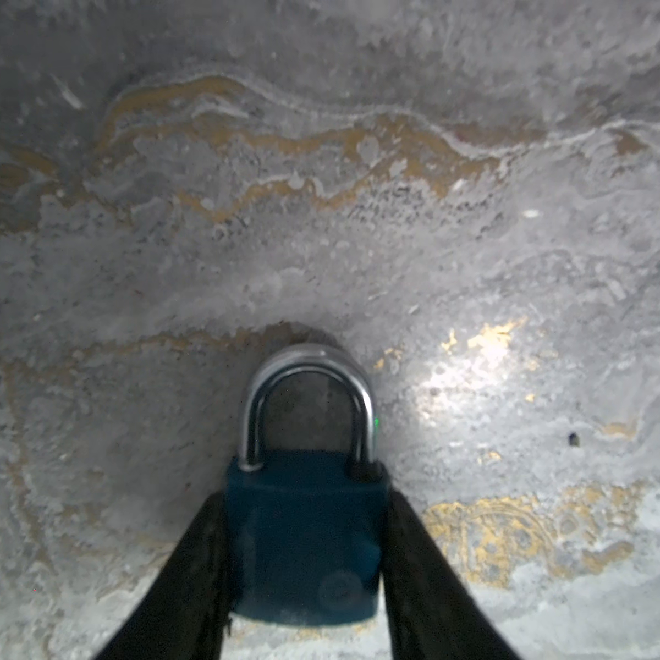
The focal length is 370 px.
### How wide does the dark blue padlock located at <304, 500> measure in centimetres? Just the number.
3.6

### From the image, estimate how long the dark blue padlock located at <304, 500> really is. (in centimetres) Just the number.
6.1

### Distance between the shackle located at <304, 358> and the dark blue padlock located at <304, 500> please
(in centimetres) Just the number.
2.9

